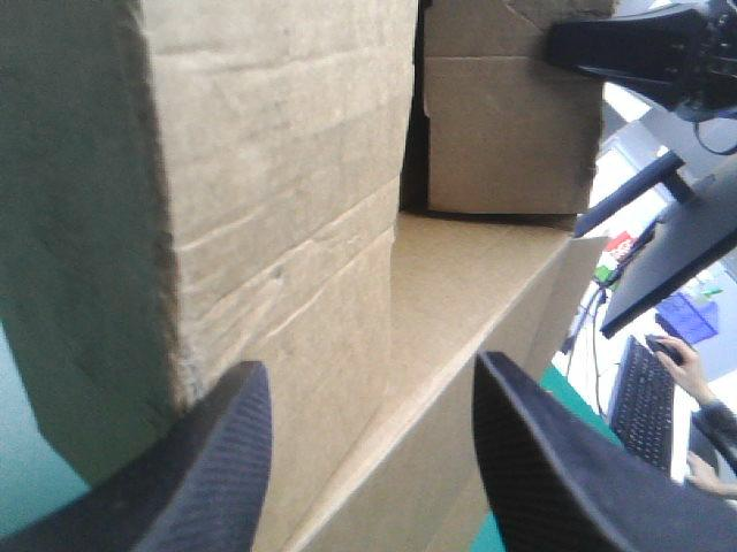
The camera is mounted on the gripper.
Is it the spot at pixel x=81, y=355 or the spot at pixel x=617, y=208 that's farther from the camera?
The spot at pixel x=617, y=208.
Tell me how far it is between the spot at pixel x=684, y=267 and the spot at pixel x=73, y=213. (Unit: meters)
0.838 m.
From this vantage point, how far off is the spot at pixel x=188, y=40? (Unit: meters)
0.083 m.
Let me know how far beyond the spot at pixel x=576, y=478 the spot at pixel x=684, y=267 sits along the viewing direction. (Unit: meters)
0.711 m.
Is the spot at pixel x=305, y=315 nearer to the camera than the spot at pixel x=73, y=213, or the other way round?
The spot at pixel x=73, y=213.
